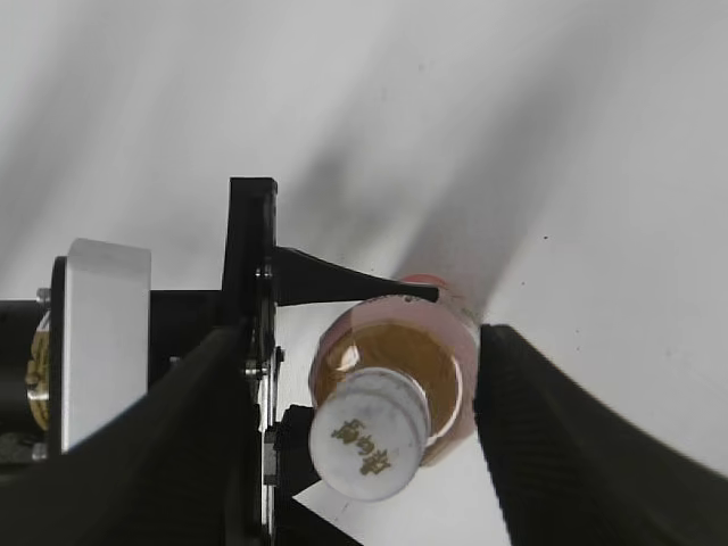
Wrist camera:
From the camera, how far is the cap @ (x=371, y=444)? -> Approximately 150 mm
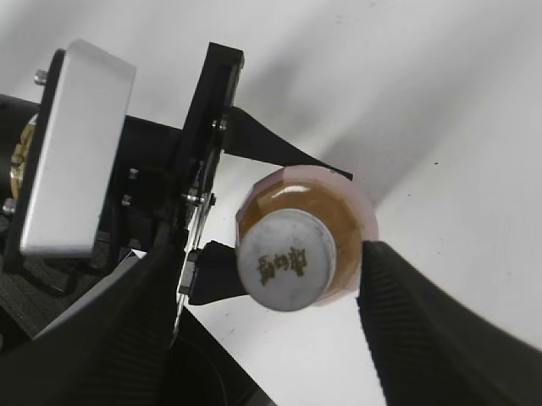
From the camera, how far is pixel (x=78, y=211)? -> Approximately 144 mm
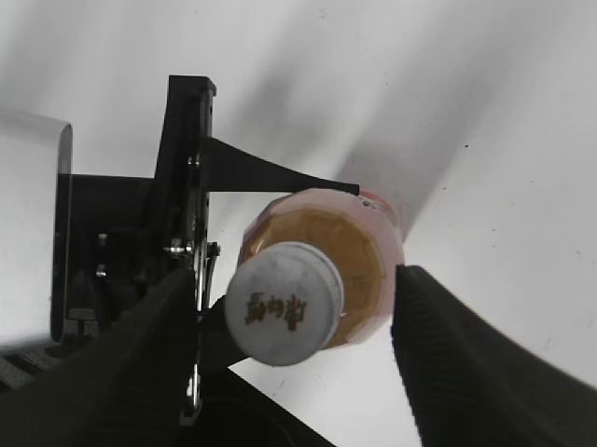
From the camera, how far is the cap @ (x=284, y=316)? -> Approximately 117 mm
